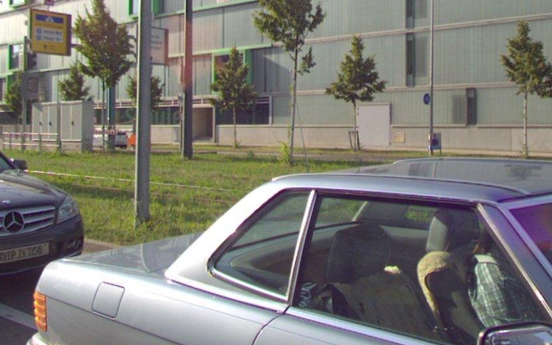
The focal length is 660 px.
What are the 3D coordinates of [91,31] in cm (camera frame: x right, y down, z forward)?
(-731, -545, 2565)

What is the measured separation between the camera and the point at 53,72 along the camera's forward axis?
68.3m

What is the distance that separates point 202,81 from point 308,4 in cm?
3484

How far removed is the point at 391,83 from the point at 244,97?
9.59 metres

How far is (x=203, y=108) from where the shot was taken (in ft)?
177

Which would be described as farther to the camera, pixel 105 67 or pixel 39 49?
pixel 39 49

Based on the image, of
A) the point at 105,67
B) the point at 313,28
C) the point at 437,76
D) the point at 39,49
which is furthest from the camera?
the point at 437,76

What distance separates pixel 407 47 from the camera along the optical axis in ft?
137

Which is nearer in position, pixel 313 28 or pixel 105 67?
pixel 313 28

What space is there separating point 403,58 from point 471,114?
581cm

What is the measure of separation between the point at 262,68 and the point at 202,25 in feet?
24.9

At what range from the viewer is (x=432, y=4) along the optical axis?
132 ft

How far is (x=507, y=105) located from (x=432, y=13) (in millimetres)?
7362

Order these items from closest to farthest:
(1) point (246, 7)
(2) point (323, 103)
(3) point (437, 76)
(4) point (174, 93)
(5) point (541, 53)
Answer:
(5) point (541, 53), (3) point (437, 76), (2) point (323, 103), (1) point (246, 7), (4) point (174, 93)

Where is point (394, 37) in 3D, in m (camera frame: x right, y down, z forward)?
(7.69, -8.49, 42.06)

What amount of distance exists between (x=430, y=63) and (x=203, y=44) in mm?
23898

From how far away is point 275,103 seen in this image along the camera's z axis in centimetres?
4885

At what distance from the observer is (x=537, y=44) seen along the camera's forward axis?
101ft

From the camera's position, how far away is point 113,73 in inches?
1035

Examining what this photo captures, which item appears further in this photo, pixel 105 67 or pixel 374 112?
pixel 374 112

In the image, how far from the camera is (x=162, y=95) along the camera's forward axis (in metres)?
51.3

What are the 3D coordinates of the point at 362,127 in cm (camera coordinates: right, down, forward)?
(579, -293, 4376)

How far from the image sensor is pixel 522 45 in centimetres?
3110
